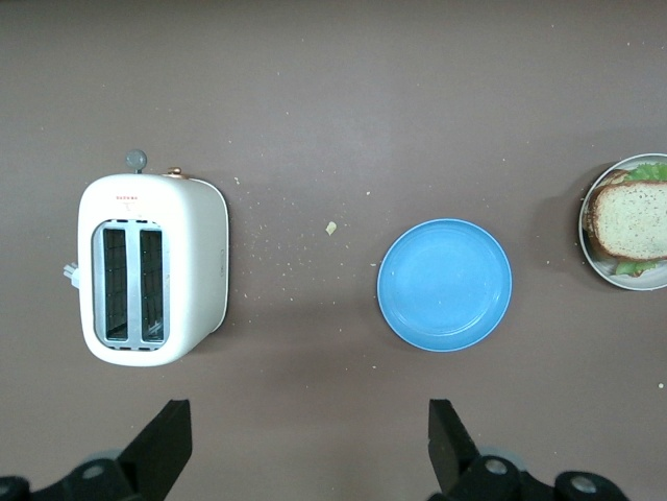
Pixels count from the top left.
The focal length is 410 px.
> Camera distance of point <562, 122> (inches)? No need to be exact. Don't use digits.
twenty-three inches
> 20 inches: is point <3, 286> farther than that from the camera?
yes
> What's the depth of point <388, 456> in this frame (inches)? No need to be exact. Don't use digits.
twenty-six inches
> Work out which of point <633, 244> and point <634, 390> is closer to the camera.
point <633, 244>
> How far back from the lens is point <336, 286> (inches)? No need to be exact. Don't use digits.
twenty-four inches
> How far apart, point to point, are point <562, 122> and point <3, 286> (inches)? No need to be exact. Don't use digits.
thirty-five inches
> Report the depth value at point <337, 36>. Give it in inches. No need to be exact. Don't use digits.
twenty-three inches
